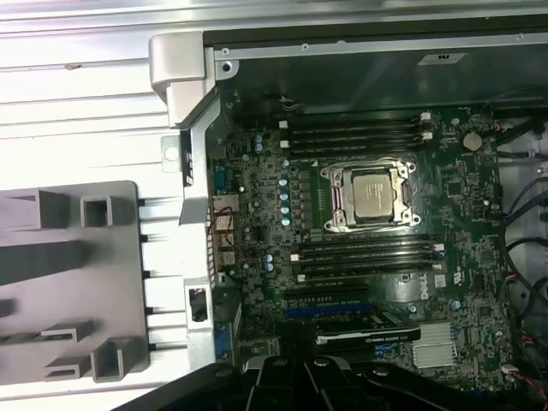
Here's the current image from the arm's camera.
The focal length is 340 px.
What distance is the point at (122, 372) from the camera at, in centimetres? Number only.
32.3
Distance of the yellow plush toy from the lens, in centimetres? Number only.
Not found
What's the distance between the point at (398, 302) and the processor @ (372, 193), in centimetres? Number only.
11.9
